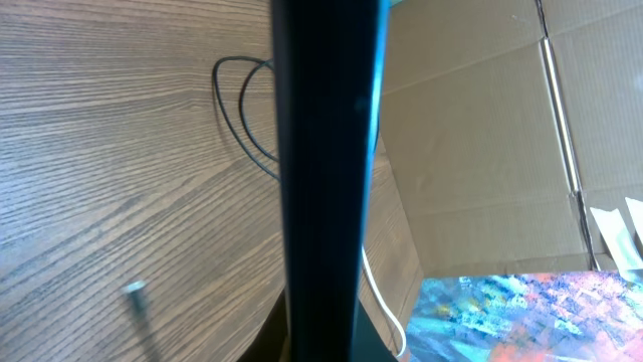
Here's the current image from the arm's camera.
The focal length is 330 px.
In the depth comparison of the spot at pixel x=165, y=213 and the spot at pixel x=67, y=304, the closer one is the spot at pixel x=67, y=304.
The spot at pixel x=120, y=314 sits 29 cm from the camera.
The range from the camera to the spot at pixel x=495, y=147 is 85 cm.
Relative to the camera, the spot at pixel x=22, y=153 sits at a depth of 25 cm.
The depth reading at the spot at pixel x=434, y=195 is 96 cm.
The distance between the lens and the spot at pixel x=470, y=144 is 88 cm.
